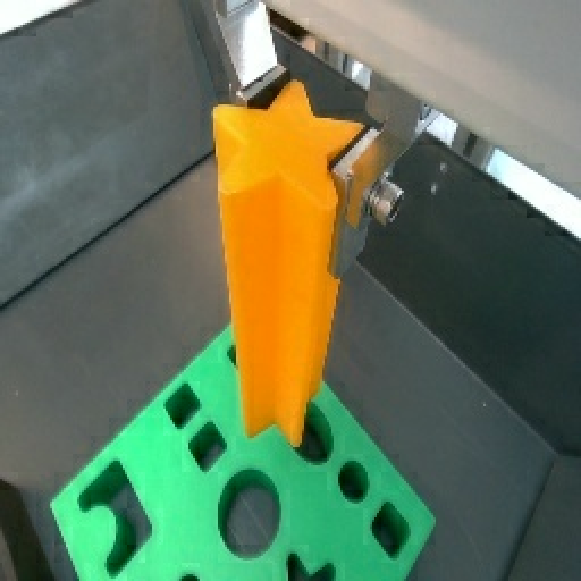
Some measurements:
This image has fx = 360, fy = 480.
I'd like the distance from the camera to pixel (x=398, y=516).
Approx. 29.8 cm.
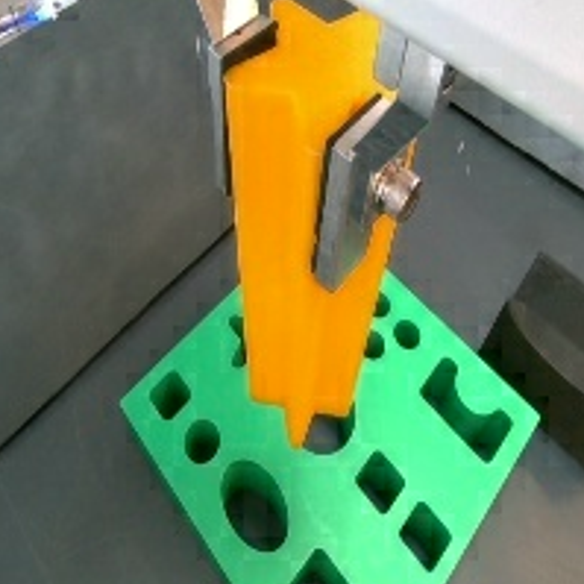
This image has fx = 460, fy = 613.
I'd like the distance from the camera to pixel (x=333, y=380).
Approx. 19.9 cm.
